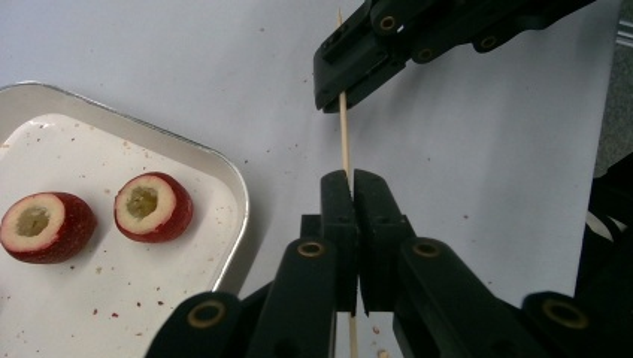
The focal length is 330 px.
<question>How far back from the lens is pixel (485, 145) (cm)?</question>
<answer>That's 16.0 centimeters.</answer>
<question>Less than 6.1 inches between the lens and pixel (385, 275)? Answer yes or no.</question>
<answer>yes</answer>
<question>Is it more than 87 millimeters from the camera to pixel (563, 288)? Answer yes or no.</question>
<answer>yes</answer>
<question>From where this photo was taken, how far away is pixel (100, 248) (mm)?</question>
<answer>Pixel (100, 248) sits about 148 millimeters away.</answer>
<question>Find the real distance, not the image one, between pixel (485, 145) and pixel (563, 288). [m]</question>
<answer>0.071 meters</answer>
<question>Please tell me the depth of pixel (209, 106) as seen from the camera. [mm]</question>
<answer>Pixel (209, 106) sits about 173 millimeters away.</answer>
